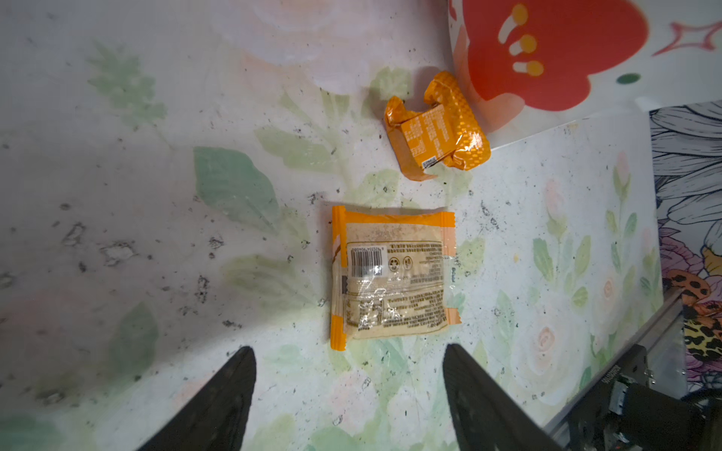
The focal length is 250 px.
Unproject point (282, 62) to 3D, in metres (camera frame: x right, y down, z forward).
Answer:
(-0.039, -0.081, 0.143)

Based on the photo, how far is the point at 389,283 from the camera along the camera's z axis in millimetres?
149

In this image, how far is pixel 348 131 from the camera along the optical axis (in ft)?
0.53

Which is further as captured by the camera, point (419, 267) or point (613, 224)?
point (613, 224)

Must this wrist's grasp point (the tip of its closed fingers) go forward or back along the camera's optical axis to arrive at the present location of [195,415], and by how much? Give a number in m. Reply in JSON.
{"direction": "back", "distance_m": 0.030}

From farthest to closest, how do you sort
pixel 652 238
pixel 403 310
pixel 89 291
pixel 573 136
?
pixel 652 238, pixel 573 136, pixel 403 310, pixel 89 291

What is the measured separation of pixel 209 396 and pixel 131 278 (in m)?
0.07

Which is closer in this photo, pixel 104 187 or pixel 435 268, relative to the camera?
pixel 104 187

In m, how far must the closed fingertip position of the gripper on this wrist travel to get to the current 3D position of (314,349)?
0.06

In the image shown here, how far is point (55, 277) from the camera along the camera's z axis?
10.1 centimetres

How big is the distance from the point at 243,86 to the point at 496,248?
0.23m

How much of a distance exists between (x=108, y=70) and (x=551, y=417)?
0.43 meters

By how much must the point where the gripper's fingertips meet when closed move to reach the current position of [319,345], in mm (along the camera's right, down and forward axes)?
(-19, 21, 56)

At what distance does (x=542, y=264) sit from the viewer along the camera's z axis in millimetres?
259

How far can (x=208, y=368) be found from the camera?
0.410ft

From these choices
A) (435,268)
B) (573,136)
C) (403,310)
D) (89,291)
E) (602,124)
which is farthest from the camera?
(602,124)

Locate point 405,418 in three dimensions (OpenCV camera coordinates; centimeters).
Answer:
(3.8, 13.3, 17.8)

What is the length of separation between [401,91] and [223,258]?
153 millimetres

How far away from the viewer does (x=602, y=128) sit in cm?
32.7

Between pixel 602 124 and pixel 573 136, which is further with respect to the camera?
pixel 602 124

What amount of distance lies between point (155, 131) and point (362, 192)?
0.11 m

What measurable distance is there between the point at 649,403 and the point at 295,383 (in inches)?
16.02

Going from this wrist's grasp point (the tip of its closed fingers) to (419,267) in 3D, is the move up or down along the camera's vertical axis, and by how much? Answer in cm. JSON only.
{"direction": "up", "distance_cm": 2.1}

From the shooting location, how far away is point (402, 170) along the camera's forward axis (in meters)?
0.18

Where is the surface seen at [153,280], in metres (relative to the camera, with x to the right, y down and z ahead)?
(-0.091, 0.027, 0.116)

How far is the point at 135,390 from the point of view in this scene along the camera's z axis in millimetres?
112

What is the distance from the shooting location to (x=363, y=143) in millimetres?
166
